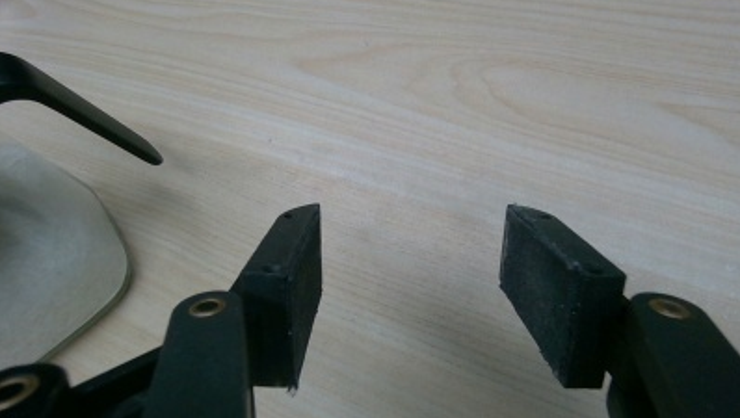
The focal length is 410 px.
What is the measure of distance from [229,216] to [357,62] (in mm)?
93

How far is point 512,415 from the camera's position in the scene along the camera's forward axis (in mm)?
115

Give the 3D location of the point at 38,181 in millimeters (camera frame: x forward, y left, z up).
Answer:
(142, 116, 10)

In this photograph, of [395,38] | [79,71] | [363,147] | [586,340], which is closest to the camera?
[586,340]

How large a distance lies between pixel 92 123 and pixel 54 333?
73mm

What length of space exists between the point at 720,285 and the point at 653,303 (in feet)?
0.272

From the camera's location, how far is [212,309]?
0.068 metres

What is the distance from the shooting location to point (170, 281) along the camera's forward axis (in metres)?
0.156

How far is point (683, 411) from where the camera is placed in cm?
4.6

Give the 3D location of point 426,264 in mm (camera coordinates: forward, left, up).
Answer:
(141, -20, -19)

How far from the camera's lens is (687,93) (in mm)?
152

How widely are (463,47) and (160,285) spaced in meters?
0.163

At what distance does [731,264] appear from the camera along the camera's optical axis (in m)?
0.122

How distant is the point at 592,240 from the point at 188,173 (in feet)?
0.536

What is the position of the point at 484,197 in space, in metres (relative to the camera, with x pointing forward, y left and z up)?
(0.148, -0.042, 0.004)

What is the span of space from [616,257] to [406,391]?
0.080 meters

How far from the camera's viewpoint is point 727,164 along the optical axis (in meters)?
0.136

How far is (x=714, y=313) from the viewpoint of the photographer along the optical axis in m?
0.117

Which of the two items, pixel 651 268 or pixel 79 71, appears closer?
pixel 651 268

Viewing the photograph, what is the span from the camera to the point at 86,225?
5.81 inches

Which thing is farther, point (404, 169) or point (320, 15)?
point (320, 15)

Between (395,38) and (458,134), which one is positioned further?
(395,38)

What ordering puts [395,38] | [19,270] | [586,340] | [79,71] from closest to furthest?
[586,340], [19,270], [395,38], [79,71]
